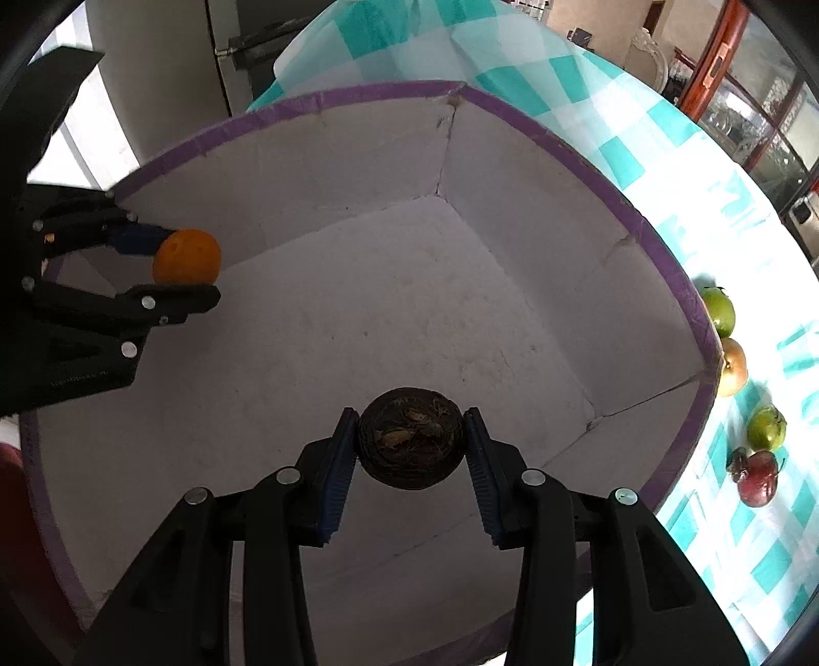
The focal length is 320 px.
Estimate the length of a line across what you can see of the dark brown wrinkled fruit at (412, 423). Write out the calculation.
Real size ≈ 3.7 cm
Edges: (407, 490), (415, 387)
Size in pixels = √((415 - 407)² + (490 - 387)²) = 103 px
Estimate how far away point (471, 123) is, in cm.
18.7
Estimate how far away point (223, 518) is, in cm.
6.2
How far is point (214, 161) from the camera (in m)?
0.15
